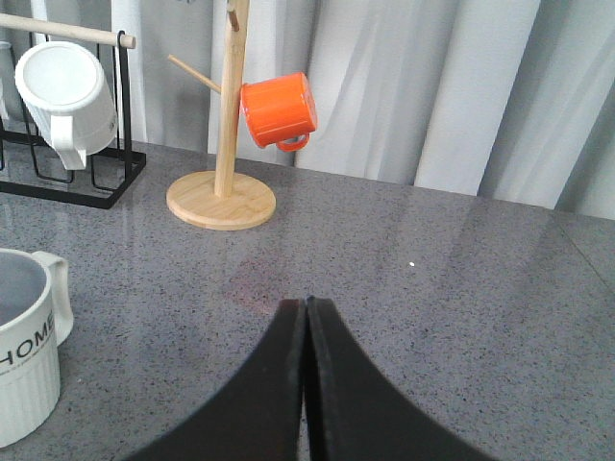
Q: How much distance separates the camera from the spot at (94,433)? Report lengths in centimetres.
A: 31.2
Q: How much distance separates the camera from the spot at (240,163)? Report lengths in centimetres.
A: 69.8
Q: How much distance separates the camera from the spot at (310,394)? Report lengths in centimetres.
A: 9.5
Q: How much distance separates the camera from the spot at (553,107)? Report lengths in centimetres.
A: 64.6
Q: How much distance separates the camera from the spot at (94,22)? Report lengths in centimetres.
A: 61.0
